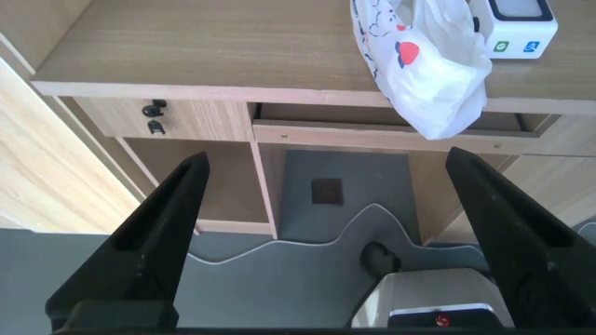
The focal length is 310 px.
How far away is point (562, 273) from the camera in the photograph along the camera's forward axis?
2.84 inches

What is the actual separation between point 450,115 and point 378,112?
0.535 feet

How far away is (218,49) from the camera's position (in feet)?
1.533

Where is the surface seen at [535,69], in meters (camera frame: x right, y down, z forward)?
(0.352, -0.150, 0.446)

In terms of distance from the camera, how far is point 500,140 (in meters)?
0.504

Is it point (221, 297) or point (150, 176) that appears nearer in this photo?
point (150, 176)

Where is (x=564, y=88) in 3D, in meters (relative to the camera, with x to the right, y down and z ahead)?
(0.376, -0.116, 0.426)

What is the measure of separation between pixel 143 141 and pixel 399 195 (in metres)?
0.803

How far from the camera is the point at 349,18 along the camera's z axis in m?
0.508

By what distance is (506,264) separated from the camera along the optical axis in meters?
0.093

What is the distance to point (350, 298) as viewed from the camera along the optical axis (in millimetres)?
890

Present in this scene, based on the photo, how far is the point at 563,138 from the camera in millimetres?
493

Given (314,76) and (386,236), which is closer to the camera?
(314,76)

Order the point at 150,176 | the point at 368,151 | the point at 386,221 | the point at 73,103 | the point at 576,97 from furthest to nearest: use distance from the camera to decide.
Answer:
the point at 368,151 → the point at 386,221 → the point at 150,176 → the point at 73,103 → the point at 576,97

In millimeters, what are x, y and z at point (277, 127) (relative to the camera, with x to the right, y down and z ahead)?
(-31, -72, 508)

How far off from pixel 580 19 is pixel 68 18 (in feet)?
2.801

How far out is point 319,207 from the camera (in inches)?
40.89

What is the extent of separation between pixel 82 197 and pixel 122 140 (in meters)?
0.262

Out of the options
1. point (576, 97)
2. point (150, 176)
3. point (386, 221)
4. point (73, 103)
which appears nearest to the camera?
point (576, 97)

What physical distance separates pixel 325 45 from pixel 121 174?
49.4 cm

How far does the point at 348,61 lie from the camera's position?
0.451m

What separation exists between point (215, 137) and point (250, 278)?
54.9cm
